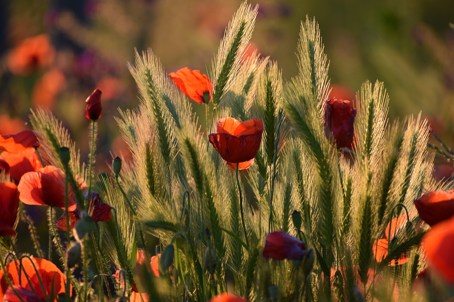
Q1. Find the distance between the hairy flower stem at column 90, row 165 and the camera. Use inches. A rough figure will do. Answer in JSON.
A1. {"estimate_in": 26}

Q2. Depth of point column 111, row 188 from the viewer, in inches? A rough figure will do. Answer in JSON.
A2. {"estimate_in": 29}

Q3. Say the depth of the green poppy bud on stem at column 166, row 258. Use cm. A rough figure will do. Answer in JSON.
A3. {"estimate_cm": 61}

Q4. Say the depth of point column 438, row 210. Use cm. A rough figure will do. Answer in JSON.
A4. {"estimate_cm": 59}

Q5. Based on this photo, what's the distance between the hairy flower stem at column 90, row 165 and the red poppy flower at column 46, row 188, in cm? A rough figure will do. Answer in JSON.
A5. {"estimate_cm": 6}

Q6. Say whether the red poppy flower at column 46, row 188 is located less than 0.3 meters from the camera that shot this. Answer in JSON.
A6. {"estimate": false}

